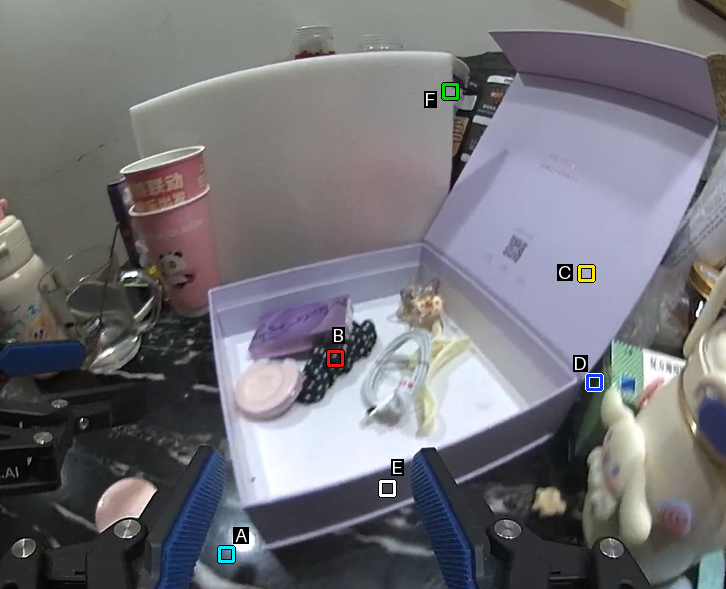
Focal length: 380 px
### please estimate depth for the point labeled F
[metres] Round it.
0.31

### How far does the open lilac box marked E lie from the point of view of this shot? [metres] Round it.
0.19

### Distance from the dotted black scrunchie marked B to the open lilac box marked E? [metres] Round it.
0.12

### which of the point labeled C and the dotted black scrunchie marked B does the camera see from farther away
dotted black scrunchie marked B

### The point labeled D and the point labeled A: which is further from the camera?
point labeled D

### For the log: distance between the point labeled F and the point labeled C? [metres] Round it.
0.20

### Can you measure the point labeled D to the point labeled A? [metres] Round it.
0.26

